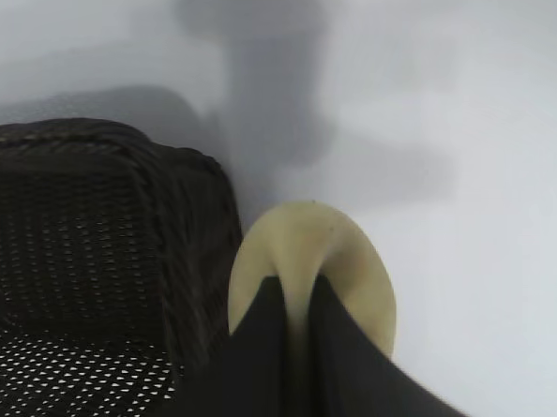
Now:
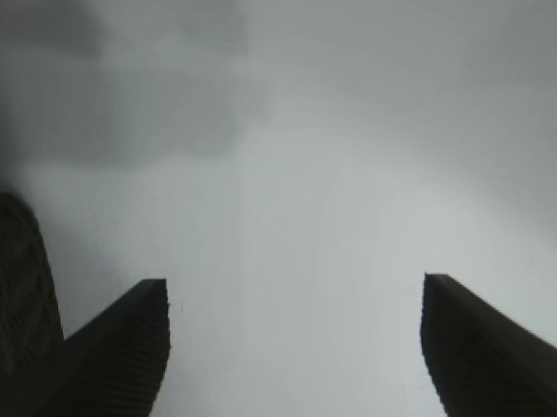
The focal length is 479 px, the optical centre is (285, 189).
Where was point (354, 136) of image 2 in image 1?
[531, 59]
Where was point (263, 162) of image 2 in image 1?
[417, 102]
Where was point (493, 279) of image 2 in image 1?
out of view
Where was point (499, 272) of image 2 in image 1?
out of view
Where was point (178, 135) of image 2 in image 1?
[327, 83]
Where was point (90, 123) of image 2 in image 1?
[248, 80]
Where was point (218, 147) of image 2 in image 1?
[367, 91]
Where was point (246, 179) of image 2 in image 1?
[398, 123]
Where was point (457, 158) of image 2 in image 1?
out of view
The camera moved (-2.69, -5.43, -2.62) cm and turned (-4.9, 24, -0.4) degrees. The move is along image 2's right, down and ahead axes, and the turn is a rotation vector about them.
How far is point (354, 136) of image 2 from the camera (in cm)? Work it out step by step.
Match in image 1: (531, 59)
Lens distortion: small
With the camera's turn undone = (531, 59) rotated by (4.9, -24, 0.4) degrees = (316, 32)
Shift in y = 32 - 136 = -104 px
Pixels from centre = 32 - 189 = -157 px
Depth = (focal length * move down - pixels from centre * move ahead) / shift = (479 * (-5.43) - (-157) * (-2.62)) / (-104) = (-2600.97 - 411.34) / (-104) = -3012.31 / (-104) = 29.0 cm
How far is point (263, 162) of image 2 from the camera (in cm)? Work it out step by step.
Match in image 1: (417, 102)
Lens distortion: small
With the camera's turn undone = (417, 102) rotated by (4.9, -24, 0.4) degrees = (214, 61)
Shift in y = 61 - 162 = -101 px
Pixels from centre = 61 - 189 = -128 px
Depth = (focal length * move down - pixels from centre * move ahead) / shift = (479 * (-5.43) - (-128) * (-2.62)) / (-101) = (-2600.97 - 335.36) / (-101) = -2936.33 / (-101) = 29.1 cm
